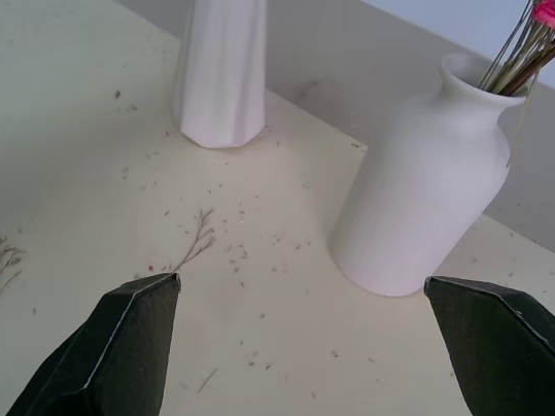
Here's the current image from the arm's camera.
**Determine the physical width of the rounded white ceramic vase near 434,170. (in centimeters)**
The real width of the rounded white ceramic vase near 434,170 is roughly 6.8 cm.

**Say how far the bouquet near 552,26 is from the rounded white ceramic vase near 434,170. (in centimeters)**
A straight line from the bouquet near 552,26 to the rounded white ceramic vase near 434,170 would be 7.1 cm long.

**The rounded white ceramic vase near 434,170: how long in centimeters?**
Tip to tip, the rounded white ceramic vase near 434,170 measures about 13.2 cm.

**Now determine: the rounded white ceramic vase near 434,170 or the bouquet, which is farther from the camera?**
Between the bouquet and the rounded white ceramic vase near 434,170, the one that lies farther from the camera is the rounded white ceramic vase.

